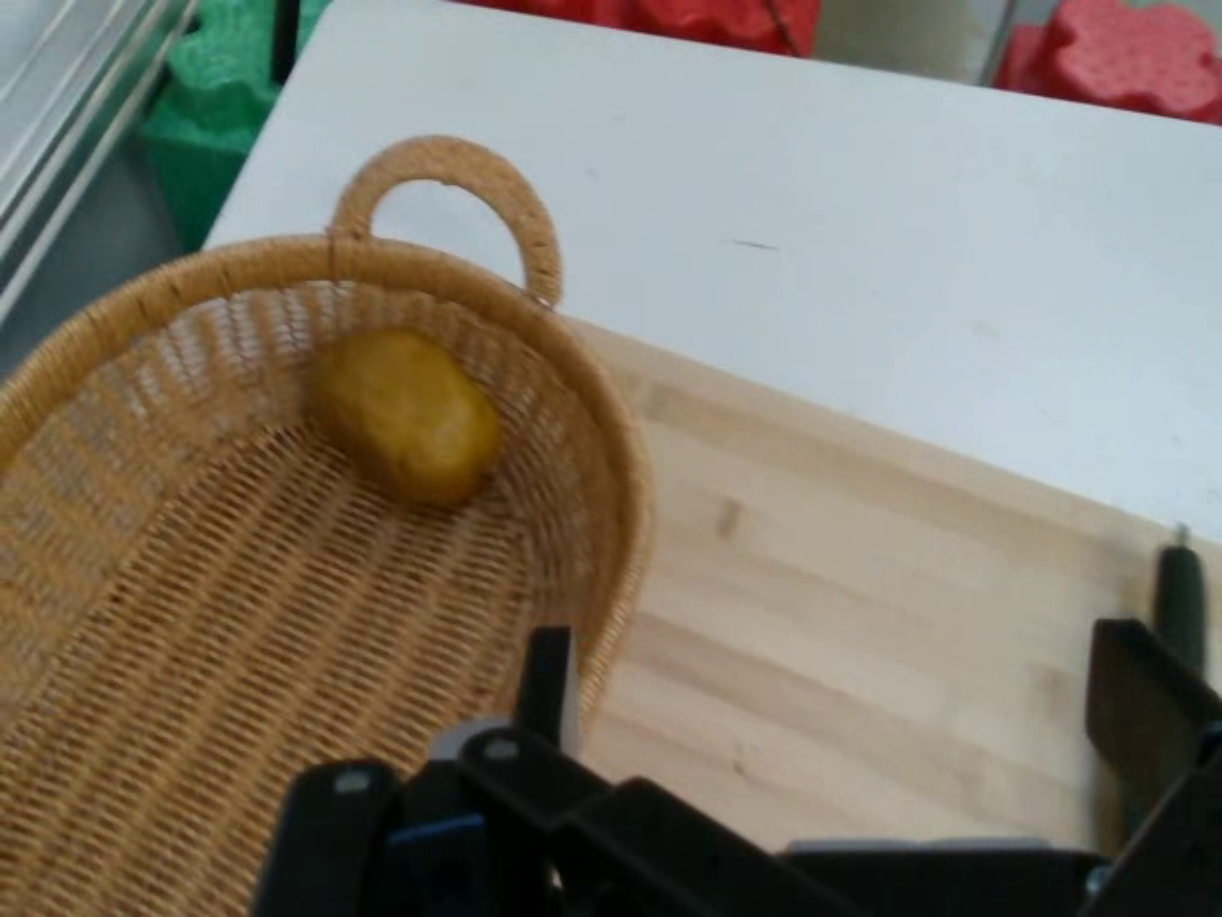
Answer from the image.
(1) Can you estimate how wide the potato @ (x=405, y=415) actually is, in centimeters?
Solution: 6.2
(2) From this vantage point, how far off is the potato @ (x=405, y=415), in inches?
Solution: 18.9
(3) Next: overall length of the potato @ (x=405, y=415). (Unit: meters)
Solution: 0.091
